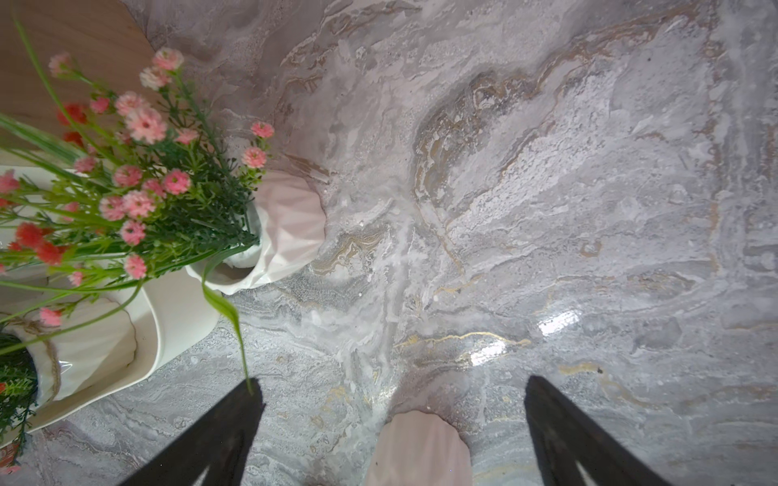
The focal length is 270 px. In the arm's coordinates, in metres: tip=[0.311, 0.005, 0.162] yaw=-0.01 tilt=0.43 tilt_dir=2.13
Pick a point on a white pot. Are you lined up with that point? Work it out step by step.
White pot: at (422, 454)
Where the gripper would land: (432, 281)
Offset right in the image ≈ -0.001 m
Offset up in the image ≈ -0.123 m
Image right, in the arm's axes = (cos(yaw), sin(yaw)) = (cos(-0.01), sin(-0.01)) = (1.000, -0.010)
Image up, in the arm's axes = (-sin(yaw), cos(yaw)) = (0.010, 1.000)
Move = offset right × image right + offset up × image up = -0.001 × (1.000, -0.010) + (-0.123) × (0.010, 1.000) = (-0.002, -0.123) m
Target = tip + move = (0.311, 0.005) + (-0.002, -0.123) = (0.309, -0.118) m
Distance to move = √((-0.002)² + (-0.123)²) = 0.123 m
Lined up (within 0.02 m)? 0.123 ≥ 0.02, so no
